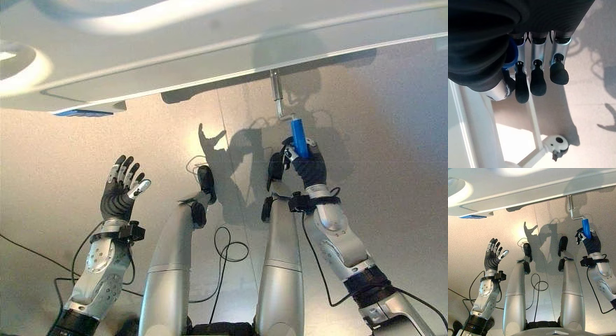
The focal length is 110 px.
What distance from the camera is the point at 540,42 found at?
0.436 ft

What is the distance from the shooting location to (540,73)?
0.13 meters

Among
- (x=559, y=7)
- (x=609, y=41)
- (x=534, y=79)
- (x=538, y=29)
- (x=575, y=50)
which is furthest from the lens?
(x=575, y=50)

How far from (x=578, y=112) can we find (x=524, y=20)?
0.61 meters

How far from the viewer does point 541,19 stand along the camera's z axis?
8.3 centimetres

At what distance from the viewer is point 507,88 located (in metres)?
0.11

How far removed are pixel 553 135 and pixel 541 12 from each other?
74.2 centimetres

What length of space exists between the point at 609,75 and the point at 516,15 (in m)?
0.55

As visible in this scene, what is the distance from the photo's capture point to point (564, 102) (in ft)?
2.07

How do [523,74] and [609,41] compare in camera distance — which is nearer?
[523,74]

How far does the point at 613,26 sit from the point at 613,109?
0.34 metres

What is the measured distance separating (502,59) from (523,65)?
6.0cm

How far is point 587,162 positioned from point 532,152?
31.1cm

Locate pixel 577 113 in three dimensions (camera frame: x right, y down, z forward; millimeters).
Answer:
(238, 156, 599)

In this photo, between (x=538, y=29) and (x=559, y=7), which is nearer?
(x=559, y=7)

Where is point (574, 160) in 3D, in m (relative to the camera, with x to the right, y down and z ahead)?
(0.242, 0.444, 0.644)

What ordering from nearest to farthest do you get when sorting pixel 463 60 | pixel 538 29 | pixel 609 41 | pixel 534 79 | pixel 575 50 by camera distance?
pixel 463 60
pixel 538 29
pixel 534 79
pixel 609 41
pixel 575 50

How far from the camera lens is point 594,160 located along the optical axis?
0.58m

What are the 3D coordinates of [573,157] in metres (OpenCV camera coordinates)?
(0.238, 0.426, 0.645)

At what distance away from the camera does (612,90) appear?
0.50 m

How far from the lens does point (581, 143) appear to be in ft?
1.99

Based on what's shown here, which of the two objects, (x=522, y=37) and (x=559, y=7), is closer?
(x=559, y=7)

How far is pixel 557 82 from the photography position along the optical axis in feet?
0.40
